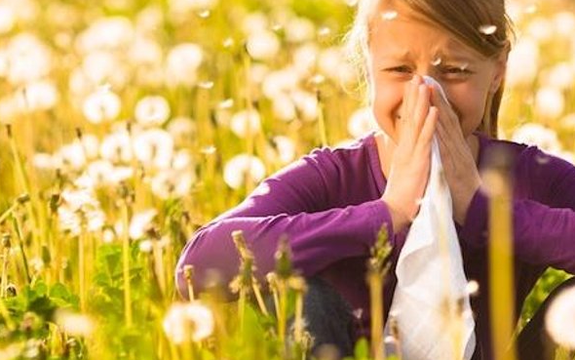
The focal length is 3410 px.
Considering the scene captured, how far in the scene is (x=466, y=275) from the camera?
544 cm

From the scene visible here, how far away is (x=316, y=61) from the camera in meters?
9.66

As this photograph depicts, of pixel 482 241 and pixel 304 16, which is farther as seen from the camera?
pixel 304 16

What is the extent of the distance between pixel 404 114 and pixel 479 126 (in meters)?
0.79

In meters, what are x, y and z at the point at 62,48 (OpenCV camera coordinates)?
(-0.69, -0.40, 10.50)

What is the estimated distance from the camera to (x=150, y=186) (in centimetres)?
678

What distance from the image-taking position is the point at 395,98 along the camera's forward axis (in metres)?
5.31

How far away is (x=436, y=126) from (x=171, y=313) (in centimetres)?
96

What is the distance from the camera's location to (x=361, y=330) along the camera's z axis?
5.14 m

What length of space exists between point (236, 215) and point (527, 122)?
272 cm

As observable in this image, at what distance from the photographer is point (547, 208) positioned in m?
5.22

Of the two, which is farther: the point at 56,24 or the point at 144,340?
the point at 56,24

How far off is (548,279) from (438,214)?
1.52 meters

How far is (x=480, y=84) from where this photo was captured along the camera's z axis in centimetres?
544

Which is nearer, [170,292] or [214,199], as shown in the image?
[170,292]

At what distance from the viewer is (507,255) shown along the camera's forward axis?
4.78 m

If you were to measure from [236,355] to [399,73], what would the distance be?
130 cm

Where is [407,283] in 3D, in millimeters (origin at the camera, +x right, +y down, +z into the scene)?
(176, 152, 5001)

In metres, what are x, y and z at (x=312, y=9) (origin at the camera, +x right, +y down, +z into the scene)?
(0.10, -0.66, 13.22)

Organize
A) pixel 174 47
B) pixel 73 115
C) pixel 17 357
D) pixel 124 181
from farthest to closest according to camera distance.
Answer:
pixel 174 47
pixel 73 115
pixel 124 181
pixel 17 357

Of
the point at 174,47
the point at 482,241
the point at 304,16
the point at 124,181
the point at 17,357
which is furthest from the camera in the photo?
the point at 304,16

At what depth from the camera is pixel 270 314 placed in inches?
198

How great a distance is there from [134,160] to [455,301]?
1.68 metres
